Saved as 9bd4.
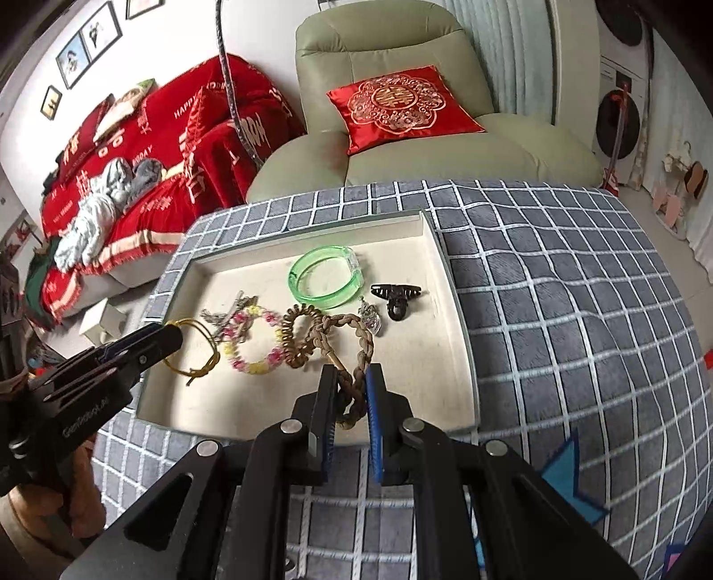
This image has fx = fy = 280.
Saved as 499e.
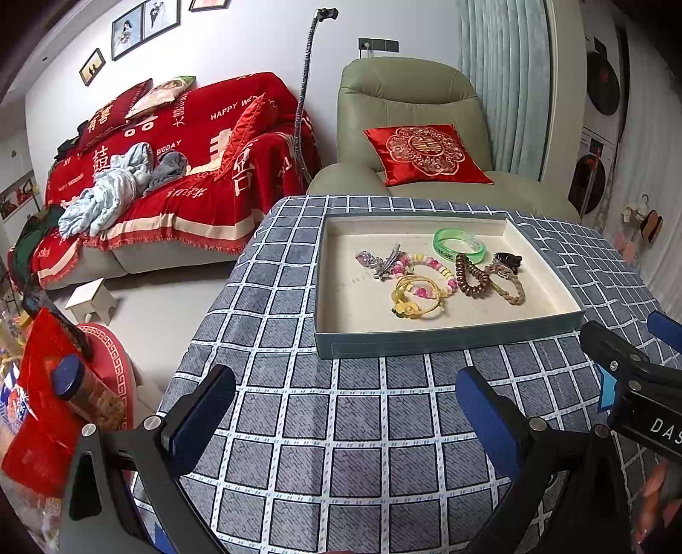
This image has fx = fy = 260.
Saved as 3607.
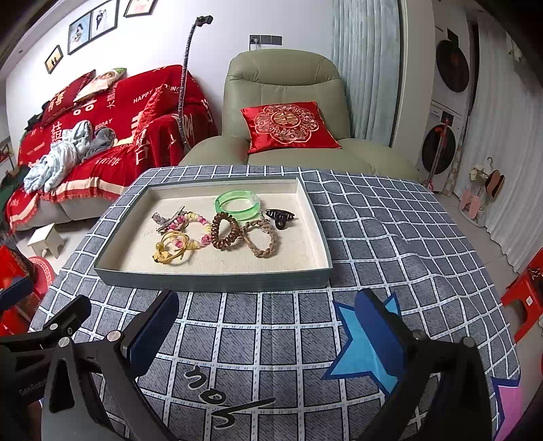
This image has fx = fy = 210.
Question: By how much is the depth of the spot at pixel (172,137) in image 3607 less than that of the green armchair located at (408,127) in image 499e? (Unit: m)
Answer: 0.151

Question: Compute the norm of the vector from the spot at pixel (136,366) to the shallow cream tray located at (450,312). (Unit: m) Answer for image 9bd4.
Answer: 0.223

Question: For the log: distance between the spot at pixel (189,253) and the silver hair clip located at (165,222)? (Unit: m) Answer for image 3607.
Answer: 0.083

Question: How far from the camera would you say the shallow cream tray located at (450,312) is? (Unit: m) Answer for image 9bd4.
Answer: 0.206

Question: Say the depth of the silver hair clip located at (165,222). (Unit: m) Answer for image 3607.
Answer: 0.301

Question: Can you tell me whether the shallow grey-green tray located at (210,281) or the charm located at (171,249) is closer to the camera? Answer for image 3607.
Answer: shallow grey-green tray

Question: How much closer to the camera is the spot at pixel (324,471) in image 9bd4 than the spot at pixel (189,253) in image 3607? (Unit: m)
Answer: 0.197

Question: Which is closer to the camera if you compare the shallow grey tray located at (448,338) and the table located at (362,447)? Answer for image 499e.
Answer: table

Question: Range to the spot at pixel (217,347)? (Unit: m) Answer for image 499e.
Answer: 0.227

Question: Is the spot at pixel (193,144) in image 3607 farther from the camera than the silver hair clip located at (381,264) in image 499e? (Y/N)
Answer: Y

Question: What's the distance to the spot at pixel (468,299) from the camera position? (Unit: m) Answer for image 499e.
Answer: 0.260

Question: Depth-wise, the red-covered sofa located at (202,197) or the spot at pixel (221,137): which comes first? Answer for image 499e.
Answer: red-covered sofa located at (202,197)

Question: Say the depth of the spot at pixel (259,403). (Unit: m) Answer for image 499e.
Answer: 0.191

